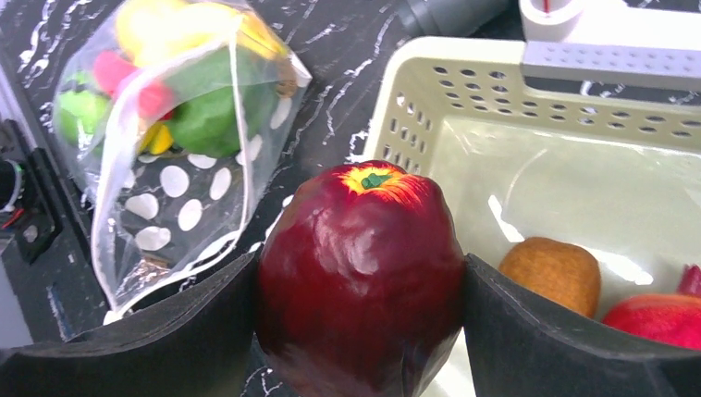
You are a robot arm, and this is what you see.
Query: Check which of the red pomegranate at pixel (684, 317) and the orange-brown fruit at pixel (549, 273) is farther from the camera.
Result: orange-brown fruit
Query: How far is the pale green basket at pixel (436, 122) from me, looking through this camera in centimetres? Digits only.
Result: 26.5
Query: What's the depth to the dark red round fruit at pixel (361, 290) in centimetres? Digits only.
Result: 10.4
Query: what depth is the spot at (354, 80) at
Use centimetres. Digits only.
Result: 31.5
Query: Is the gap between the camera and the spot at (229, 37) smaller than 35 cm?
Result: yes
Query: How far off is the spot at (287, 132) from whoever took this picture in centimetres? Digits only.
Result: 33.0
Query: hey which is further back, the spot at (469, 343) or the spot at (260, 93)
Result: spot at (260, 93)
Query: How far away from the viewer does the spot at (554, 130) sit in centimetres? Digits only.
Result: 24.0
